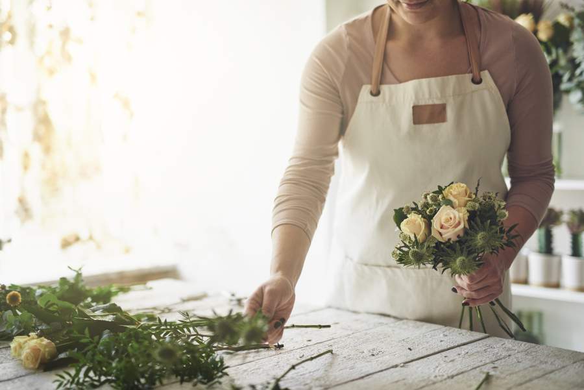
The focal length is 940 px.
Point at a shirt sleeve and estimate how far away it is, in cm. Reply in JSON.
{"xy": [314, 137], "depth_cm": 176.3}
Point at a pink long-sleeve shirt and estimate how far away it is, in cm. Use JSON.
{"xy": [353, 72], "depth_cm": 179.0}
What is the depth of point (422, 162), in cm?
175.9
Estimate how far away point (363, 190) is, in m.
1.81
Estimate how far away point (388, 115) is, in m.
1.77
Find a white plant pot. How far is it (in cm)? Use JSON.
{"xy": [544, 269], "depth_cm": 238.2}
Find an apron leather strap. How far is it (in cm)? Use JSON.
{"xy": [380, 52], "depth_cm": 177.8}
